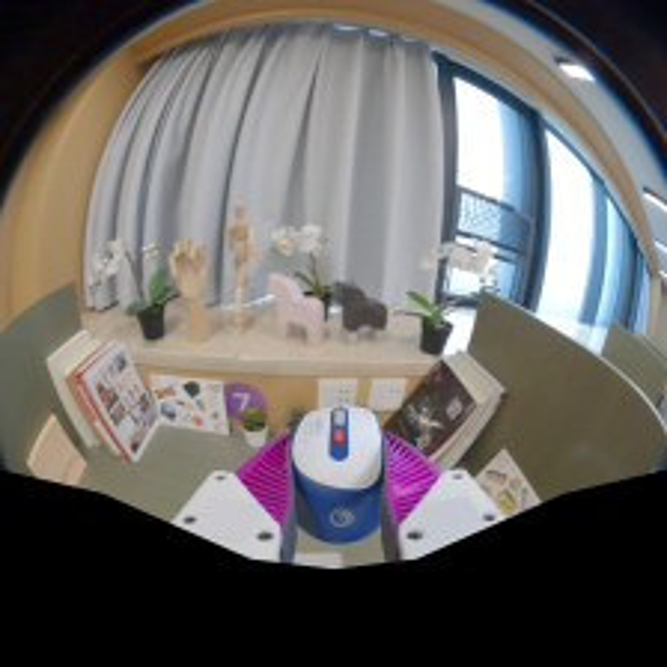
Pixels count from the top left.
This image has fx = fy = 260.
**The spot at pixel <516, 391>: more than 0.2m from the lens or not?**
Yes

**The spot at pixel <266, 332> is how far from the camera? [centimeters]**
About 66.6cm.

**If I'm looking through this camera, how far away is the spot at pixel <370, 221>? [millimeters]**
It's roughly 832mm from the lens.

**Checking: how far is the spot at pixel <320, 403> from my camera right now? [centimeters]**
I'd say 58.6cm.

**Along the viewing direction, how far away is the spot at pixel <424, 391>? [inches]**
Approximately 22.6in.

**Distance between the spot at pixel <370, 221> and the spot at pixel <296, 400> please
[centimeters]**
approx 62.7cm

